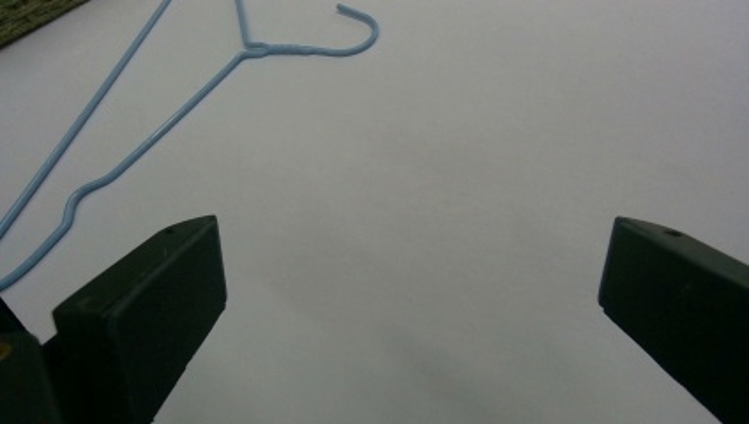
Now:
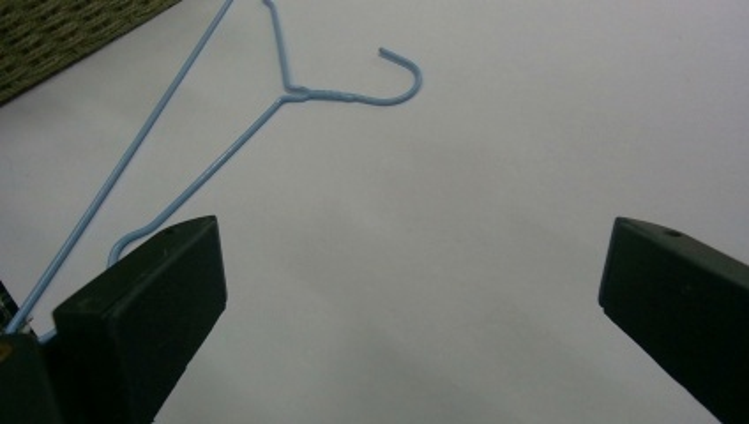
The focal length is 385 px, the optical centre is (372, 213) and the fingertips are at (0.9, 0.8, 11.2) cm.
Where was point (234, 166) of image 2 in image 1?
[192, 120]
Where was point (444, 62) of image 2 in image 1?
[401, 14]
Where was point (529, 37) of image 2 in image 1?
out of view
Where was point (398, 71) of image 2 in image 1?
[356, 24]
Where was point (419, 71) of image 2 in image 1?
[376, 23]
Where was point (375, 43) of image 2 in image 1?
[334, 2]
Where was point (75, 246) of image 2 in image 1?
[30, 200]
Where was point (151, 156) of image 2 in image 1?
[108, 115]
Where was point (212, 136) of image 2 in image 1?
[171, 94]
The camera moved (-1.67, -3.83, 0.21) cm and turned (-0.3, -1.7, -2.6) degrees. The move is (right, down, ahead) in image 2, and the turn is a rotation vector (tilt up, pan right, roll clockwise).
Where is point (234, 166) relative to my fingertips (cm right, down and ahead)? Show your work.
In image 1: (192, 120)
Lens distortion: small
Corrected for the turn = (192, 120) rotated by (0.3, 1.7, 2.6) degrees = (210, 111)
Parallax in y = 111 - 166 = -55 px
Pixels from centre = 111 - 213 = -102 px
Depth = (focal length × move down - pixels from centre × move ahead) / parallax = (385 × (-3.83) - (-102) × 0.21) / (-55) = (-1474.55 - (-21.42)) / (-55) = -1453.13 / (-55) = 26.4 cm
Right of the camera = (x - centre x) × depth / focal length = (234 - 372) × 26.4 / 385 = -9.5 cm
Down from the camera = (y - centre y) × depth / focal length = (166 - 213) × 26.4 / 385 = -3.2 cm
From the fingertips = (right, down, depth) - fingertips = (-9.5, -3.2, 26.4) - (0.9, 0.8, 11.2) = (-10.4, -4.0, 15.2) cm
Between the fingers? no
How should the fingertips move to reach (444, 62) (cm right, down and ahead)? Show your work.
In image 1: (401, 14)
Lens distortion: small
Corrected for the turn = (401, 14) rotated by (0.3, 1.7, 2.6) degrees = (422, 13)
Parallax in y = 13 - 62 = -49 px
Pixels from centre = 13 - 213 = -200 px
Depth = (focal length × move down - pixels from centre × move ahead) / parallax = (385 × (-3.83) - (-200) × 0.21) / (-49) = (-1474.55 - (-42)) / (-49) = -1432.55 / (-49) = 29.2 cm
Right of the camera = (x - centre x) × depth / focal length = (444 - 372) × 29.2 / 385 = 5.5 cm
Down from the camera = (y - centre y) × depth / focal length = (62 - 213) × 29.2 / 385 = -11.5 cm
From the fingertips = (right, down, depth) - fingertips = (5.5, -11.5, 29.2) - (0.9, 0.8, 11.2) = (4.6, -12.3, 18.0) cm
Between the fingers? no
